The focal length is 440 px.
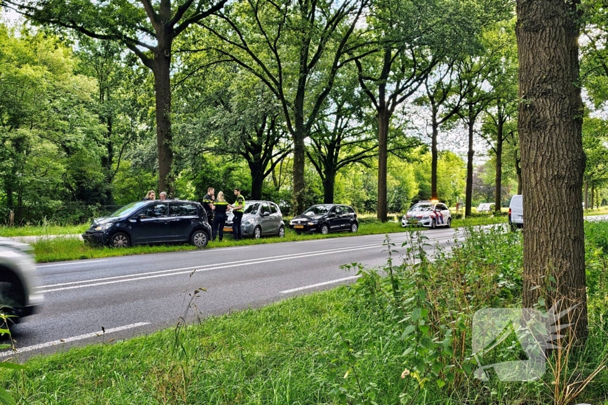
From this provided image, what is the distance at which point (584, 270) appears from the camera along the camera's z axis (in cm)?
377

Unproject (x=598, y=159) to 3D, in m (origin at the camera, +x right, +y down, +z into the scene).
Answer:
(18.87, -2.77, 27.91)

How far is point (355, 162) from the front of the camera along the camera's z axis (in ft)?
132

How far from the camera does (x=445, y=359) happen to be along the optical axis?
296 centimetres

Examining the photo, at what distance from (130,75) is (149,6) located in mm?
4998

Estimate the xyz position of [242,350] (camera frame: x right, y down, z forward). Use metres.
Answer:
(-0.56, 1.35, 3.97)

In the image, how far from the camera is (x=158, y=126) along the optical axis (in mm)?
17078

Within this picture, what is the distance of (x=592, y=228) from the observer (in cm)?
1231

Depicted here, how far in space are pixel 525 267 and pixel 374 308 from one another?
1.66 m

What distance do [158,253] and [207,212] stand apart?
4.47 m

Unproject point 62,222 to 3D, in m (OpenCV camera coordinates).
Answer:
(-14.15, 1.18, 25.56)

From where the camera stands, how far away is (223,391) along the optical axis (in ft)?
10.0

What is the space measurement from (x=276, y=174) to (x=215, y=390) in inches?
2025

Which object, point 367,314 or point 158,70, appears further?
point 158,70

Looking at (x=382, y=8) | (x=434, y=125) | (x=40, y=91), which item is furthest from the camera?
(x=434, y=125)

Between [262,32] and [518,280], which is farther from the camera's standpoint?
[262,32]

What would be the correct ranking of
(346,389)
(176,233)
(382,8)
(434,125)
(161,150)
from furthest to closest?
(434,125), (382,8), (161,150), (176,233), (346,389)

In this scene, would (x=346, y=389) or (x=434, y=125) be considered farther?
(x=434, y=125)

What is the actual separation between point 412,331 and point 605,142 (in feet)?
108

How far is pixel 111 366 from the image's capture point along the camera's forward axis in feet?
12.1

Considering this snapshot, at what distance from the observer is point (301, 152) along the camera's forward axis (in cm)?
2202

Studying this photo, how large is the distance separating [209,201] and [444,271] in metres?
13.4

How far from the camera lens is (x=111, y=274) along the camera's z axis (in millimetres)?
8953
